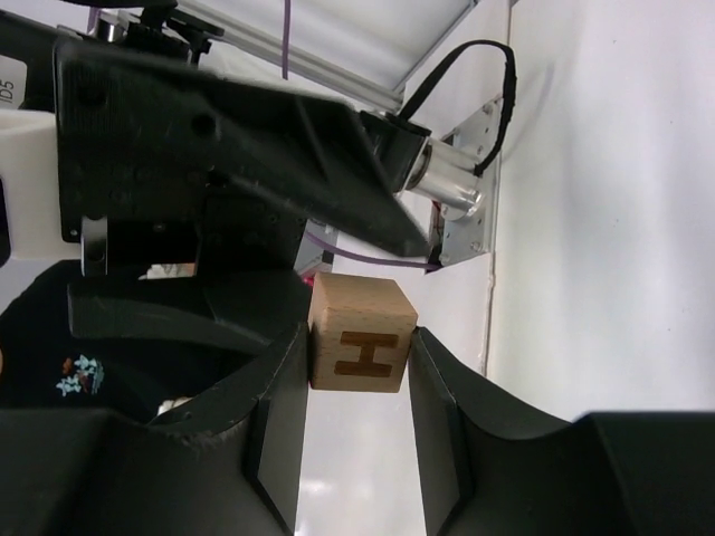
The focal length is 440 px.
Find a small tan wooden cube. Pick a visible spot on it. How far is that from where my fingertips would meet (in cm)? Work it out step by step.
Where the fingertips would meet: at (357, 337), depth: about 14.9 cm
Small tan wooden cube: at (361, 317), depth: about 12.9 cm
Forward = object depth - fingertip depth = 12.9 - 14.9 = -2.0 cm
Right of the fingertips: about 0.2 cm
Down from the fingertips: about -0.9 cm
Straight-line distance = sqrt(forward^2 + right^2 + down^2) = sqrt((-2.0)^2 + 0.2^2 + (-0.9)^2) = 2.2 cm
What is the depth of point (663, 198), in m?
0.312
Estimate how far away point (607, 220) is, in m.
0.350
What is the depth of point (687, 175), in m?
0.300
